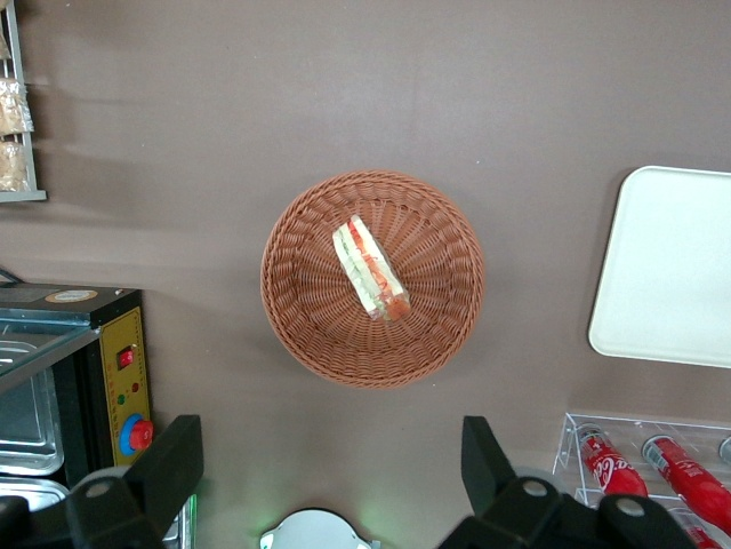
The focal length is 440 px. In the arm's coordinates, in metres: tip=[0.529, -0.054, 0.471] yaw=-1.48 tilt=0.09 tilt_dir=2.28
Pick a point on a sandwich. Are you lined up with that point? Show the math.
Sandwich: at (370, 270)
Where the gripper would land: (378, 255)
Offset right in the picture ~ -0.009 m
Offset up in the picture ~ -0.016 m
Picture right, in the arm's axes = (cos(yaw), sin(yaw)) = (cos(-1.48), sin(-1.48)) = (0.091, -0.996)
Picture up, in the arm's axes = (-sin(yaw), cos(yaw)) = (0.996, 0.091)
Move = offset right * picture right + offset up * picture up = -0.009 * (0.091, -0.996) + (-0.016) * (0.996, 0.091) = (-0.017, 0.008) m
Goal = tip + move = (0.529, -0.054) + (-0.017, 0.008) = (0.512, -0.046) m
Length of the move = sqrt((-0.017)**2 + 0.008**2) = 0.019 m
Lined up (within 0.02 m)? 0.019 < 0.02, so yes
